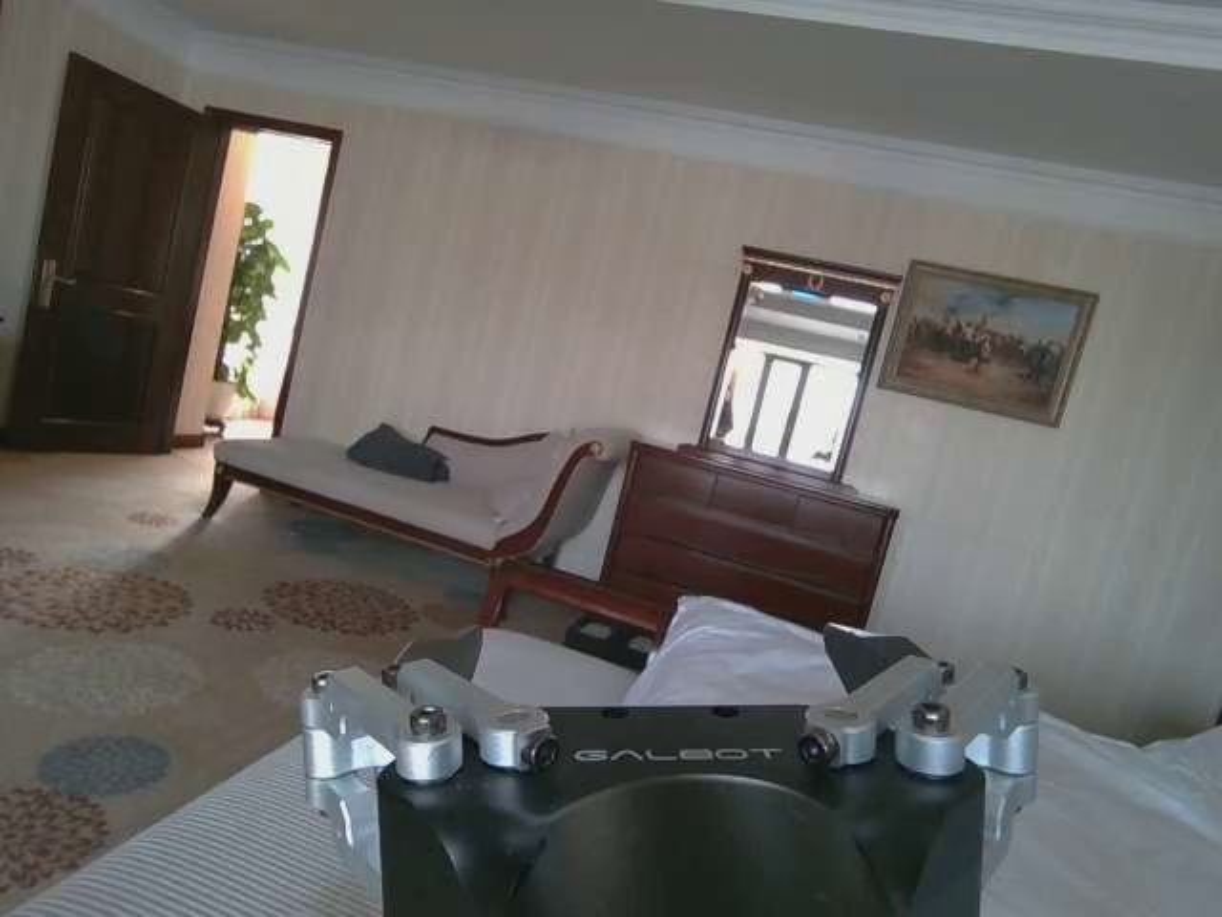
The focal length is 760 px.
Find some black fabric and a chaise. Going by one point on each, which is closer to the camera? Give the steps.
Black fabric: at (379, 449), depth: about 370.4 cm
Chaise: at (520, 495), depth: about 326.4 cm
Depths: 326.4 < 370.4
Closer to the camera: chaise
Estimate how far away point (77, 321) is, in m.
3.855
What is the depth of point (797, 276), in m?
3.520
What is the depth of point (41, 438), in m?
3.824
